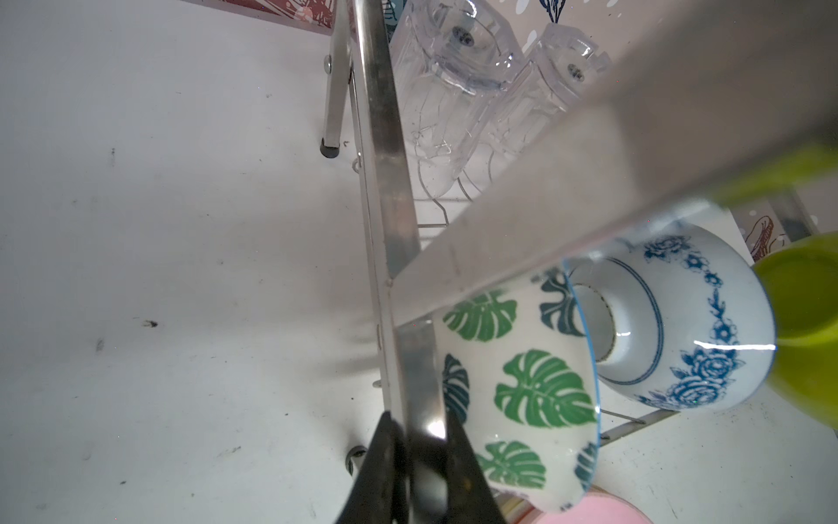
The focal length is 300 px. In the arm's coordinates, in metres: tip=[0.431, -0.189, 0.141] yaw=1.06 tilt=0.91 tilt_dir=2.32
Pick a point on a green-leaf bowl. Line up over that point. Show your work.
Green-leaf bowl: pixel (521, 385)
Going straight down, the gripper lands at: (347, 402)
Offset right in the picture ≈ 0.027 m
Offset up in the picture ≈ 0.011 m
Picture right, in the arm's axes = (cos(yaw), sin(yaw)) = (cos(1.06), sin(1.06)) = (0.489, 0.872)
Picture up, in the arm's axes = (-sin(yaw), cos(yaw)) = (-0.872, 0.489)
Move = offset right × picture right + offset up × picture up = 0.027 × (0.489, 0.872) + 0.011 × (-0.872, 0.489) = (0.004, 0.029) m
Goal = tip + move = (0.431, -0.189) + (0.004, 0.029) = (0.435, -0.160) m
Distance to move = √(0.004² + 0.029²) = 0.029 m
Lined up before the move (within 0.02 m)? 0.029 ≥ 0.02, so no
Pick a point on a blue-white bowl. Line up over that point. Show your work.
Blue-white bowl: pixel (689, 318)
Going straight down, the gripper lands at: (347, 402)
Offset right in the picture ≈ 0.142 m
Offset up in the picture ≈ 0.039 m
Picture right, in the arm's axes = (cos(yaw), sin(yaw)) = (cos(1.06), sin(1.06)) = (0.489, 0.872)
Picture up, in the arm's axes = (-sin(yaw), cos(yaw)) = (-0.872, 0.489)
Move = offset right × picture right + offset up × picture up = 0.142 × (0.489, 0.872) + 0.039 × (-0.872, 0.489) = (0.035, 0.143) m
Goal = tip + move = (0.431, -0.189) + (0.035, 0.143) = (0.466, -0.046) m
Distance to move = √(0.035² + 0.143²) = 0.147 m
Lined up before the move (within 0.02 m)? 0.147 ≥ 0.02, so no
